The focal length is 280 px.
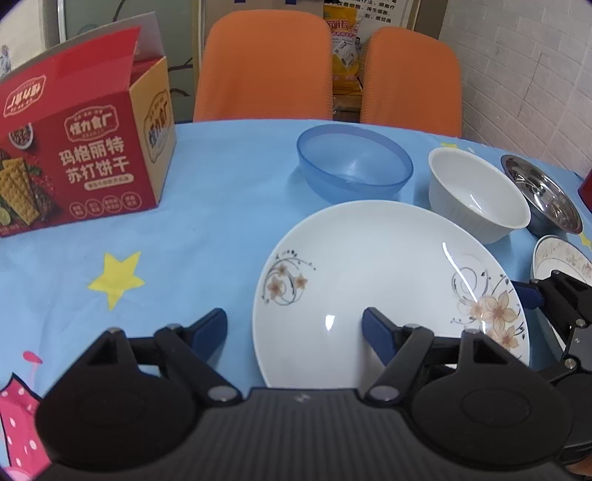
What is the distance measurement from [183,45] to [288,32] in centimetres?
66.0

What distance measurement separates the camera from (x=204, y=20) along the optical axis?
0.673m

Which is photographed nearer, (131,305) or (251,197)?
(131,305)

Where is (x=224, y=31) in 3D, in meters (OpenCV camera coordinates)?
(-0.209, -0.556, 0.530)

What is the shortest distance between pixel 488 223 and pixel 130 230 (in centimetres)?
28.2

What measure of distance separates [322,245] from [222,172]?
0.132 m

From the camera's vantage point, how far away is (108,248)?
0.176 m

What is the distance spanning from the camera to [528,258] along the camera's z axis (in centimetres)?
21.9

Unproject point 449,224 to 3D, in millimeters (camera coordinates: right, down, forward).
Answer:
(107, -16, 186)

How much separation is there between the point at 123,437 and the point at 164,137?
0.254 metres

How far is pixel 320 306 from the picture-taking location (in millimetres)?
165

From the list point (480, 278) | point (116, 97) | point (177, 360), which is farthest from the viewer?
point (480, 278)

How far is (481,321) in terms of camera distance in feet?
0.524

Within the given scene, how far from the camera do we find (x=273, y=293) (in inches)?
5.77

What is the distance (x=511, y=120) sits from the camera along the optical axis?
2.123 feet

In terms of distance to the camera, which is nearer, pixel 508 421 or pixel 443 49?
pixel 508 421

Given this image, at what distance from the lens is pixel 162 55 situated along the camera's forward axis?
0.645ft

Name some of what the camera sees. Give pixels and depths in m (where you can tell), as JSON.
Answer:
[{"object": "white bowl", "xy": [477, 196], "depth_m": 0.250}, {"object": "steel bowl", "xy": [544, 196]}, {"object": "blue plastic bowl", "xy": [355, 163], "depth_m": 0.268}, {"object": "red cracker box", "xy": [74, 148]}]
